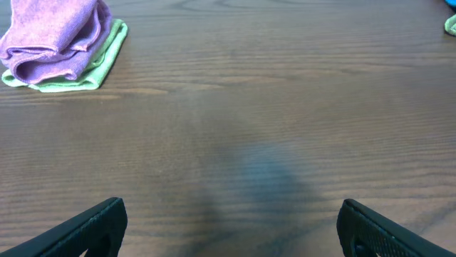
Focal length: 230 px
In the wrist camera view, aligning the jaws with the purple cloth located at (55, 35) takes a move of eight inches left and two inches up.
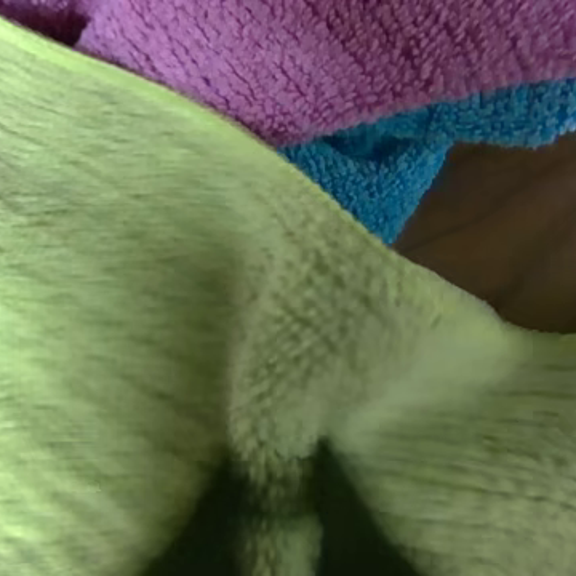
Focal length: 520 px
In the wrist camera view, aligning the jaws with the bright blue cloth located at (375, 165) takes a move of one inch right and two inches up.
